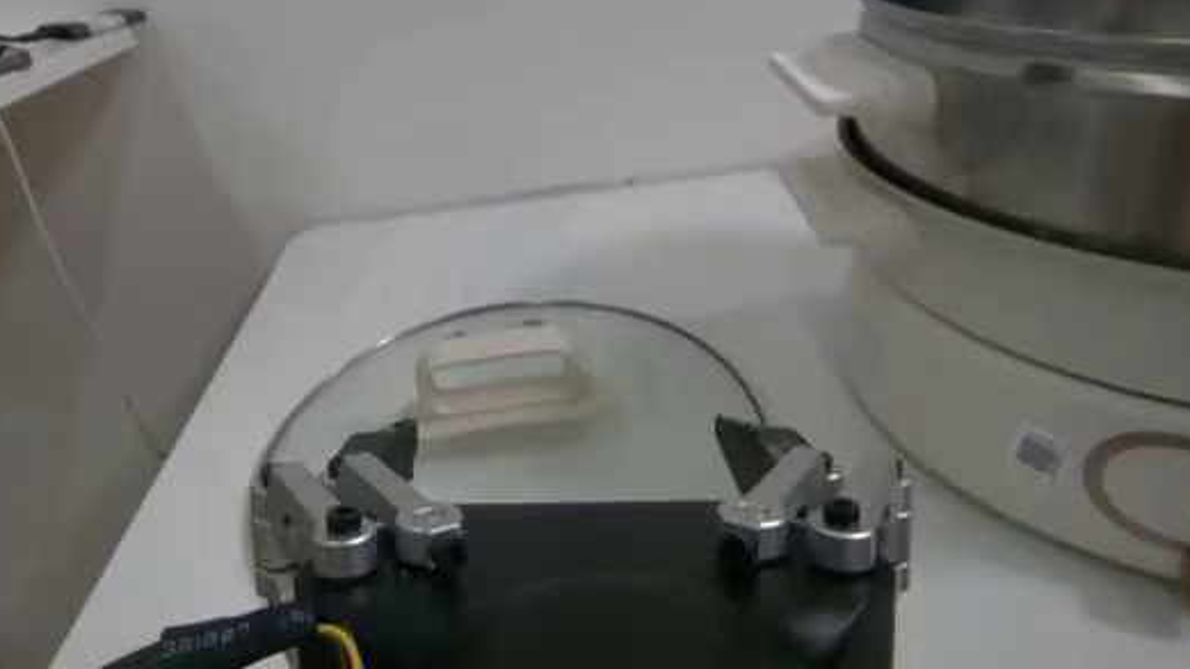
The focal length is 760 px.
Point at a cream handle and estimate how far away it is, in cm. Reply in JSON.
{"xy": [501, 389], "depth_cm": 41.4}
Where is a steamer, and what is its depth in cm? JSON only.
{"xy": [1072, 103], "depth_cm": 24.4}
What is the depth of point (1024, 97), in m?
0.26
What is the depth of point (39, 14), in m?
0.65
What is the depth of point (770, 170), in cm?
70.7
